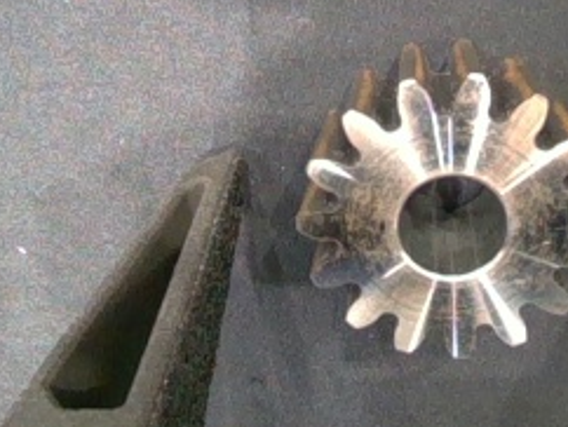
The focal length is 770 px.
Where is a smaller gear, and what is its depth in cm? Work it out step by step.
Location: (451, 224)
Opposite edges: (351, 104), (548, 311)
Apparent span = sqrt((548 - 351)^2 + (311 - 104)^2) = 286 px
True span ≈ 4.0 cm
Depth = focal length * true span / apparent span = 770 * 4.0 / 286 = 10.8 cm
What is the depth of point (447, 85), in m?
0.10
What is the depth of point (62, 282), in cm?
13.8
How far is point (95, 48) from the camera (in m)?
0.12
